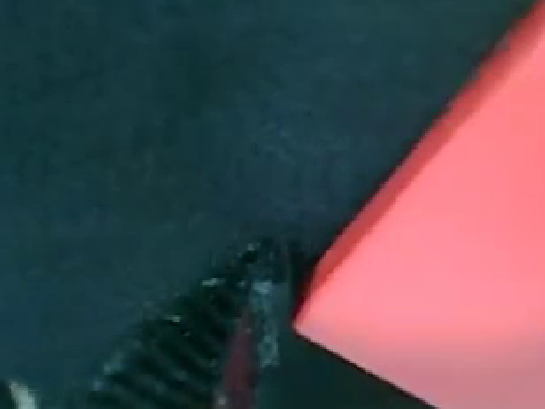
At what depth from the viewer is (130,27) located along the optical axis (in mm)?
99

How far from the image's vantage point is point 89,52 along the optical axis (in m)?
0.10

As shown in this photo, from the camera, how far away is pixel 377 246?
109 millimetres

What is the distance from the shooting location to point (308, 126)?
0.10 metres

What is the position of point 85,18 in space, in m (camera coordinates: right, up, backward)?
(-0.023, 0.023, -0.099)

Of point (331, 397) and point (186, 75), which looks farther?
point (331, 397)

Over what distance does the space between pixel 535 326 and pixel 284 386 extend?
4.3 cm

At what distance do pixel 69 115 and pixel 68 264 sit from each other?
0.084 ft

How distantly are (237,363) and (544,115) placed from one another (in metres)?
0.05

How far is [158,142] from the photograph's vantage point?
10.8cm

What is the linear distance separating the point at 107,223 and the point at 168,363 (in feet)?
0.08

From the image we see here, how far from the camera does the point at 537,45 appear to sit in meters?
0.09

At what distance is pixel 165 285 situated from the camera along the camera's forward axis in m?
0.12

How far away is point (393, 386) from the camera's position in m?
0.13

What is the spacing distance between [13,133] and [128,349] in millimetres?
33

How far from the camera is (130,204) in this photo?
11.5 centimetres

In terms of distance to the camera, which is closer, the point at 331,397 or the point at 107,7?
the point at 107,7

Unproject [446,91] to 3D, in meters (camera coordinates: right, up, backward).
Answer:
(0.021, 0.014, -0.096)

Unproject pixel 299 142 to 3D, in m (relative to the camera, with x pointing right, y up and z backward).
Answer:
(0.004, 0.008, -0.104)

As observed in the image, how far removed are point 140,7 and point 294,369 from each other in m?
0.06
